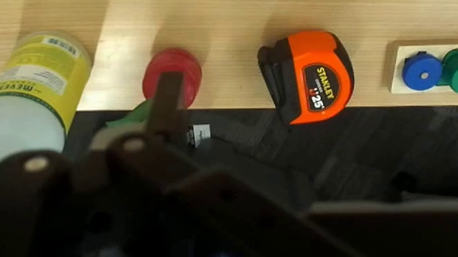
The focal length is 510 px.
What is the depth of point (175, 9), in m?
0.457
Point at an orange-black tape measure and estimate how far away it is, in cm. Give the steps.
Location: (307, 63)
Edge pixels: (293, 34), (327, 118)
Apparent size = √((327 − 293)² + (118 − 34)²) = 91 px
Physical size ≈ 8.3 cm
Distance = focal length × physical size ÷ apparent size = 510 × 8.3 ÷ 91 = 46.5 cm
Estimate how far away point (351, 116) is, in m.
1.582
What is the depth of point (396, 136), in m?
1.641
